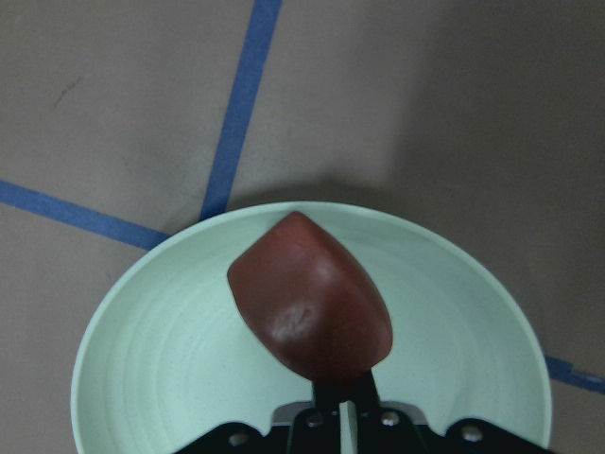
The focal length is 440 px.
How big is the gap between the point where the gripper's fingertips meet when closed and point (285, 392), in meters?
0.054

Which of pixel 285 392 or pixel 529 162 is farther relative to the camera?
pixel 285 392

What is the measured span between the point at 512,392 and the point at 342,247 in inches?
3.97

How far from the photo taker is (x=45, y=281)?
0.199 meters

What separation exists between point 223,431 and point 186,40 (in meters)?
0.141

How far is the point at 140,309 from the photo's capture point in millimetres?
186

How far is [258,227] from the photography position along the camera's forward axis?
169 millimetres

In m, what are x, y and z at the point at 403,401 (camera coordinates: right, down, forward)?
(0.045, 0.080, 0.202)

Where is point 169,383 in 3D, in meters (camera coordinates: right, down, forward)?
(-0.063, 0.073, 0.205)

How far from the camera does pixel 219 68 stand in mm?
173

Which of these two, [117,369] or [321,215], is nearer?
[321,215]

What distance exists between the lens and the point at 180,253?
0.172 metres

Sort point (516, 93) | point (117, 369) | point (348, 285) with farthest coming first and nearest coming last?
point (117, 369), point (516, 93), point (348, 285)

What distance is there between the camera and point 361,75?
0.563 feet

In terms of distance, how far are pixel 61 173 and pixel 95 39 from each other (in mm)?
57

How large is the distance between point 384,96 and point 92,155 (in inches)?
4.84

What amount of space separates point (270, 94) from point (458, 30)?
76mm

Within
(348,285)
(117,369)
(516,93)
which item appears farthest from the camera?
(117,369)

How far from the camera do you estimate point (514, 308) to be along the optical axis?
6.48 inches

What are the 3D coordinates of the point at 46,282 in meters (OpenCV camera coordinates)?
(-0.118, 0.024, 0.199)

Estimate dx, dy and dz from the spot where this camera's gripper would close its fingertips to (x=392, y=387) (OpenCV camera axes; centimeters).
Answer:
(2.8, 1.5, 4.1)

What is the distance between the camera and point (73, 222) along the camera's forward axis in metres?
0.191

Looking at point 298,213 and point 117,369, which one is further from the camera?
point 117,369

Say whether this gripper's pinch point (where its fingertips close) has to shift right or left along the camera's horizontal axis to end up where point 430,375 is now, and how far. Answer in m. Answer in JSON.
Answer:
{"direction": "right", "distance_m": 0.044}

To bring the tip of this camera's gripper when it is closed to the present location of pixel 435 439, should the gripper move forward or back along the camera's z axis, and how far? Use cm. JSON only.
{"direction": "back", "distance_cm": 5.0}

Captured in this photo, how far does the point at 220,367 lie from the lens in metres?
0.204

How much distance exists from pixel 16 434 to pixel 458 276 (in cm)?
22.9
